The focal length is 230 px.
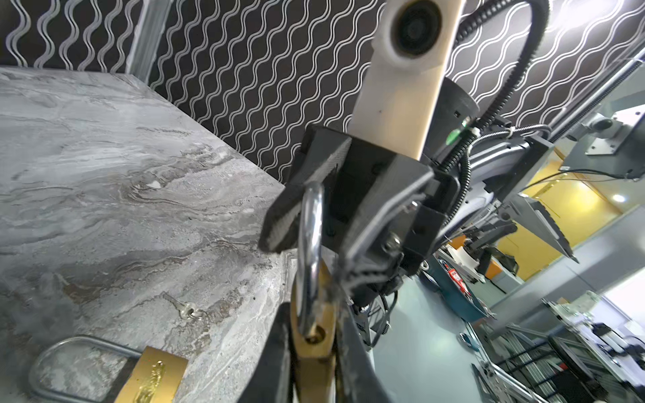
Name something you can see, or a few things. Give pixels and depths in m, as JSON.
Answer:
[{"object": "small silver key", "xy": [185, 309], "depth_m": 0.288}]

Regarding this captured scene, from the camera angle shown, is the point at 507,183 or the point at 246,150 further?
the point at 246,150

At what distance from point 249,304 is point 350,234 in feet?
1.078

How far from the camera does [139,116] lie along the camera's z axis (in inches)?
20.26

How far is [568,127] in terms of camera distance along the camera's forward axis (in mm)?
576

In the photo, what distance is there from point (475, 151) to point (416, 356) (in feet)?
1.406

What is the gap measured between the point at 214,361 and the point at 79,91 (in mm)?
549

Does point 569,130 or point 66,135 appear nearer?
point 66,135

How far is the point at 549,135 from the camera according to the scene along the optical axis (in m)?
0.590

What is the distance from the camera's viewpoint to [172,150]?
496mm

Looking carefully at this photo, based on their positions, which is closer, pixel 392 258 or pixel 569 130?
pixel 392 258

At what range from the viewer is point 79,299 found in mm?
235

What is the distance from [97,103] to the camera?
0.458m

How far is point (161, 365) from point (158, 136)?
436 millimetres

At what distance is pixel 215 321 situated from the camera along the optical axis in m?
0.299

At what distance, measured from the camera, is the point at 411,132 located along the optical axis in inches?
5.14

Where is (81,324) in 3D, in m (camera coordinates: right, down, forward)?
(-0.233, 0.126, 0.223)

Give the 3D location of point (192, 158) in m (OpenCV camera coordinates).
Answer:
(-0.288, -0.065, 0.520)
